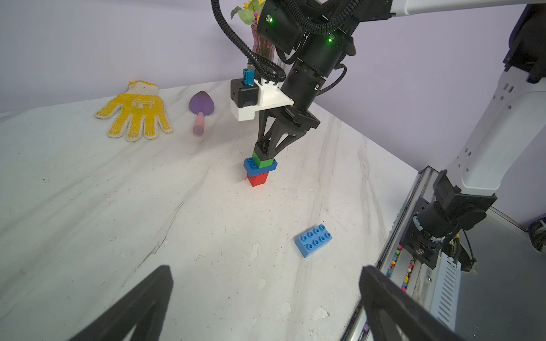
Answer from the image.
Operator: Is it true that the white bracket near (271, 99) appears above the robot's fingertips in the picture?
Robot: yes
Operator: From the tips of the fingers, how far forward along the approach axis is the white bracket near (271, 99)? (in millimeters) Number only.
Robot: 233
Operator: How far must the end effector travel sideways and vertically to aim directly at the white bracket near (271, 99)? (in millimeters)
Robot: 3 right and 45 up
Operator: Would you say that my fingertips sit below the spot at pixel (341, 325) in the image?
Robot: no
